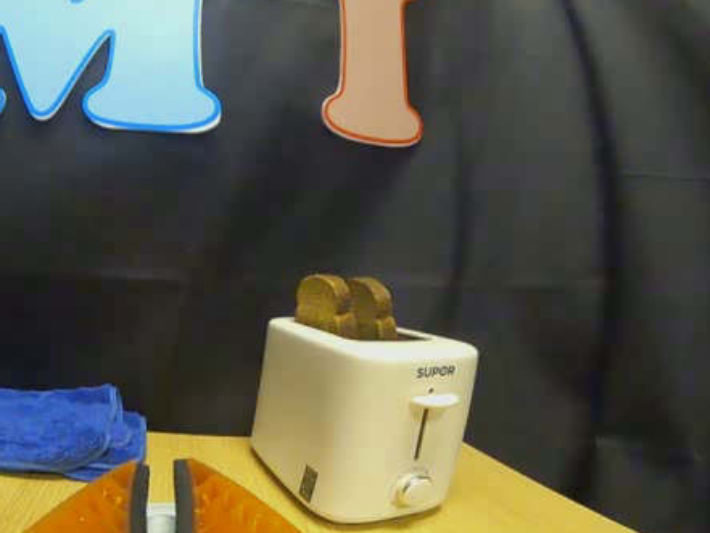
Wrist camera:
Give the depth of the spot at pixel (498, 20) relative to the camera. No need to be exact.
71 centimeters
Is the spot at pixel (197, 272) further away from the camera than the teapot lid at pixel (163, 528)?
Yes
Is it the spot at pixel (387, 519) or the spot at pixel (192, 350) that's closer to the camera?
The spot at pixel (387, 519)
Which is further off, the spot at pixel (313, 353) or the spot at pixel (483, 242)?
The spot at pixel (483, 242)
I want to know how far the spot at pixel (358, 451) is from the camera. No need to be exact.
35 centimeters
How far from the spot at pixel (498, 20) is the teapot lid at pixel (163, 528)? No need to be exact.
83 centimeters
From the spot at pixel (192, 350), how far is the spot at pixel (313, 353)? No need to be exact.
19 centimeters
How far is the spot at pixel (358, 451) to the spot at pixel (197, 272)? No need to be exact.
28 centimeters
